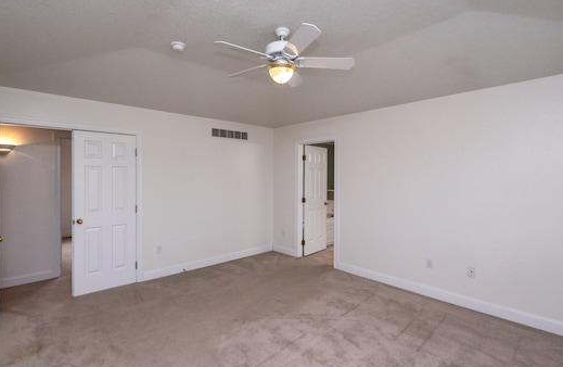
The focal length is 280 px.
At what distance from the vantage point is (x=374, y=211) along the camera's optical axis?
427 centimetres

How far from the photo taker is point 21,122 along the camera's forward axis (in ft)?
10.6

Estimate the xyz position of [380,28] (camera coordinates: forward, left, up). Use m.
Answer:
(2.38, -0.79, 1.24)

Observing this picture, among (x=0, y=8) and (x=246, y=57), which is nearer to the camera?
(x=0, y=8)

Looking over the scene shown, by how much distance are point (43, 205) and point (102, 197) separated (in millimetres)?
1211

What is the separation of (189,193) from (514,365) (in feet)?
14.2

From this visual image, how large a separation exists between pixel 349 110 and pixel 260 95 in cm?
136

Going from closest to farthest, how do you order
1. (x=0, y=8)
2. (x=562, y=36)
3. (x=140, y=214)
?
(x=0, y=8), (x=562, y=36), (x=140, y=214)

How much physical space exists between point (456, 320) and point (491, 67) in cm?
259

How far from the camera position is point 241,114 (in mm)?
4737

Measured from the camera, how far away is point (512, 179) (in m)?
3.12

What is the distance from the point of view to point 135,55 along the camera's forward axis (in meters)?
2.76

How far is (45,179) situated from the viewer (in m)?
4.18

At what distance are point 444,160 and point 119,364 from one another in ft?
13.2

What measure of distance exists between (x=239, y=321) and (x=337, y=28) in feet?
9.50

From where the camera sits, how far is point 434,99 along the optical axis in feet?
12.0

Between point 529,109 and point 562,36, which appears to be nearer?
point 562,36

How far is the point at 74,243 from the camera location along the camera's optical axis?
3.55 m

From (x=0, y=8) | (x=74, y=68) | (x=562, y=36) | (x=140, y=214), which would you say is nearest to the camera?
(x=0, y=8)

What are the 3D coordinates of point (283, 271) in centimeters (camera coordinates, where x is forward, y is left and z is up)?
(453, -2, -144)

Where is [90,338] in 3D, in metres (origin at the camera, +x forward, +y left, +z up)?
(2.57, 1.82, -1.47)

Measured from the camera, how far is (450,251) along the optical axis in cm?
352

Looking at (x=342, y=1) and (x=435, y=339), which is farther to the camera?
(x=435, y=339)
